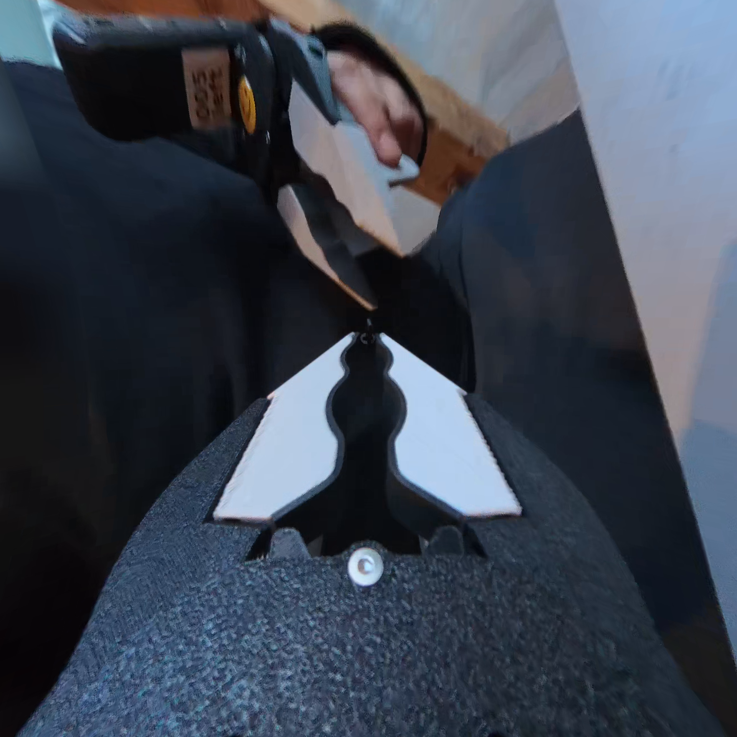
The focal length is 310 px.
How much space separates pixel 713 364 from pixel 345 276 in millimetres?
147

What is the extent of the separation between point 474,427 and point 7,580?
0.763 ft

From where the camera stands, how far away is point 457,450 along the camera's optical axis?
3.07 inches

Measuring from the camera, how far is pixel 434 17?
4.406ft

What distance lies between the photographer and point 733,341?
0.07 metres

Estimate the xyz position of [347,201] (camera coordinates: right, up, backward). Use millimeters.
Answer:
(-10, 79, -146)

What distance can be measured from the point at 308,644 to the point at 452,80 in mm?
1656

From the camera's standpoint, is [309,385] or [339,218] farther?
[339,218]

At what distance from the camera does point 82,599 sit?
16.6 centimetres

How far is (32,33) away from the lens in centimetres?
193.5

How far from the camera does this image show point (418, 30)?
1440 millimetres

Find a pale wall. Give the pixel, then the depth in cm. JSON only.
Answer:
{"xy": [658, 199], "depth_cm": 8.3}

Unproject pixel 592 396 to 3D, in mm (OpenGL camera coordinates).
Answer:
(137, -17, -189)

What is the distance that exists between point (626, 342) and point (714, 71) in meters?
0.14

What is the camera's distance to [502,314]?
0.24 metres

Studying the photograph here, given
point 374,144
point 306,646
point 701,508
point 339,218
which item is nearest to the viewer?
point 306,646

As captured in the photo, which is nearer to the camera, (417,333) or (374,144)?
(374,144)

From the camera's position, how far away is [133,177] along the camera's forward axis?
21.0 cm
